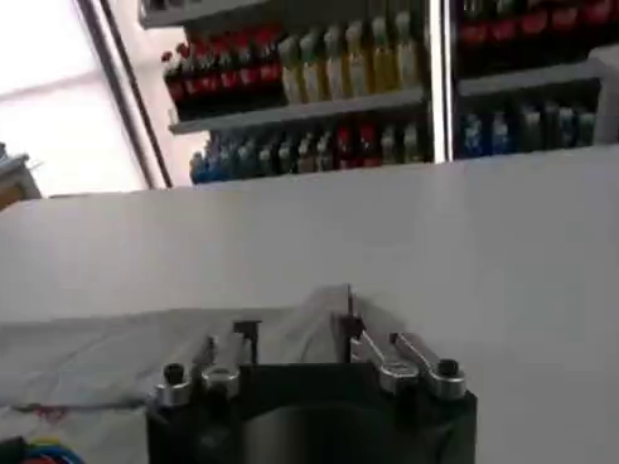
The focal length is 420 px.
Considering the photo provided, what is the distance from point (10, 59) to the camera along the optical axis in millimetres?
2291

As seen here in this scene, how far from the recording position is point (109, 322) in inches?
16.43

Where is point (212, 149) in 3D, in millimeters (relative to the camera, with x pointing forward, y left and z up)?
(1644, 387, 326)

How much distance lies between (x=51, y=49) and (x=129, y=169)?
2.441ft

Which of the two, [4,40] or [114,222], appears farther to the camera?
[4,40]

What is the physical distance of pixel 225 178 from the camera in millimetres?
1566

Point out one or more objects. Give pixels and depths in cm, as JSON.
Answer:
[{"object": "shirt", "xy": [308, 315], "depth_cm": 36.1}]

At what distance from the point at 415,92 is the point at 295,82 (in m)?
0.38

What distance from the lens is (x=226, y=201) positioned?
63.7 cm

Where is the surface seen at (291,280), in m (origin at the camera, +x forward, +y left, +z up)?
(0.429, 0.019, -0.050)

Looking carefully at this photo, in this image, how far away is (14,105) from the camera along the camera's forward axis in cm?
243.8

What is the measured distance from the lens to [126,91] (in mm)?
2197

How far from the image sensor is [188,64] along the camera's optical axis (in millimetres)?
1412

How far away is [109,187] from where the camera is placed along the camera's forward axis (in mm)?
2579

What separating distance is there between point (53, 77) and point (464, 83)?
87.26 inches

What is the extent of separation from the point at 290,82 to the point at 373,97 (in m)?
0.27

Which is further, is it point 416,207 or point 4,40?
point 4,40

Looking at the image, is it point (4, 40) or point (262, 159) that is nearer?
point (262, 159)
